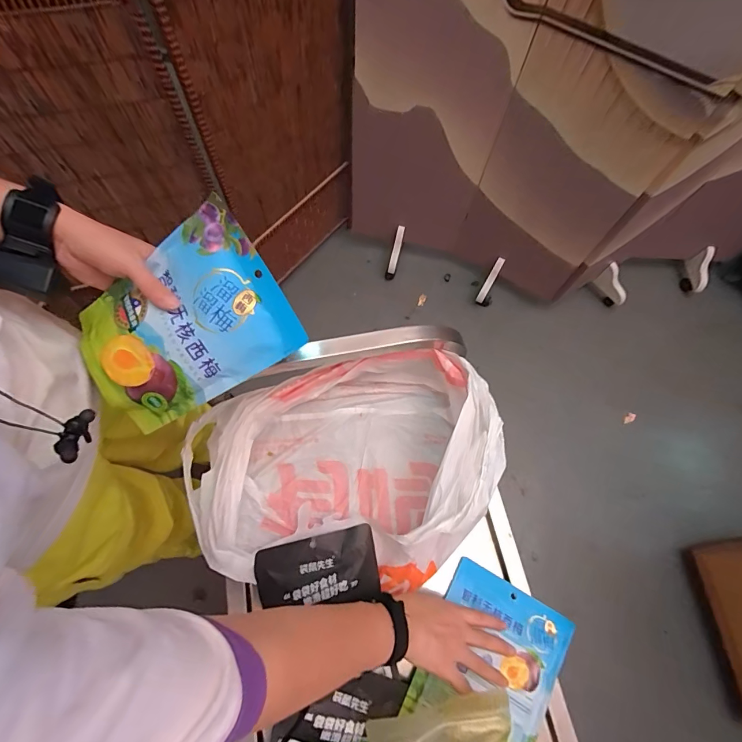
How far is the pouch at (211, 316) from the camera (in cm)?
37.8
